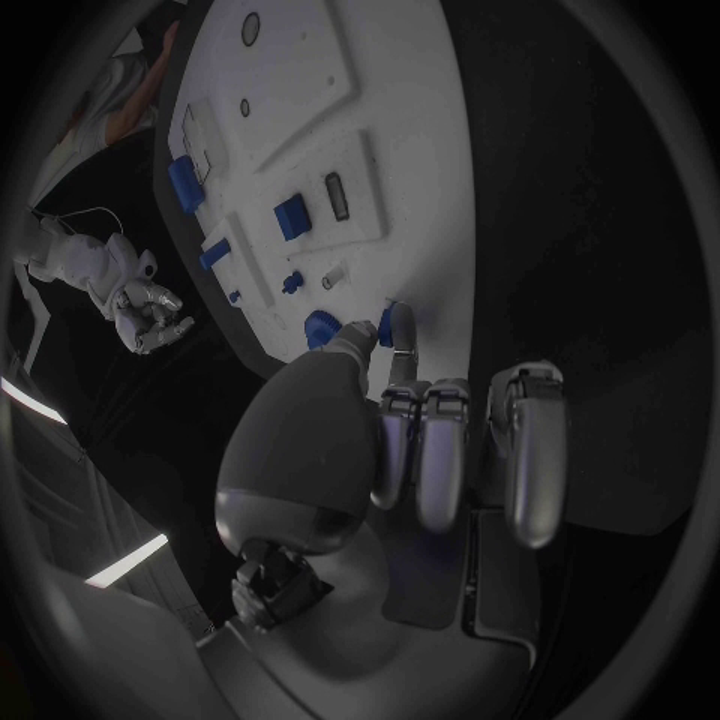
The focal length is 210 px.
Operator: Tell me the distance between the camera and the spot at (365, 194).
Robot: about 3.9 inches
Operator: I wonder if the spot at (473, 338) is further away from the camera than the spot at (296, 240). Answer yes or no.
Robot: no
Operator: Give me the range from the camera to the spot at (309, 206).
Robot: about 4.8 inches
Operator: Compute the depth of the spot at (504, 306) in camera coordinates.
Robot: about 4.0 inches
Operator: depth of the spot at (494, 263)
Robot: about 3.6 inches
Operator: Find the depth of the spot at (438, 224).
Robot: about 3.8 inches
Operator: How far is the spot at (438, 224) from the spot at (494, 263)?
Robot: about 1.4 inches
